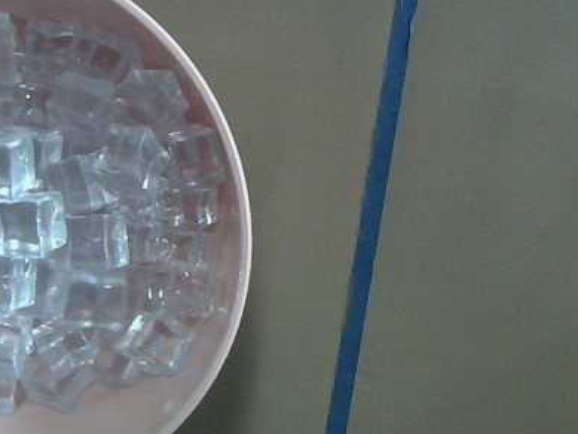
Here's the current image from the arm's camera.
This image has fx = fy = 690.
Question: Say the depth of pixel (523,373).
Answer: 33.5 centimetres.

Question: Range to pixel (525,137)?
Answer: 31.9 centimetres.

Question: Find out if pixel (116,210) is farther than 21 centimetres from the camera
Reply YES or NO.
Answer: YES.

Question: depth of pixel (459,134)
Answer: 32.2 centimetres.

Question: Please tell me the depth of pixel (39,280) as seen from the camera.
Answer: 29.2 centimetres.

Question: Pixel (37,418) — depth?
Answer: 30.2 centimetres.

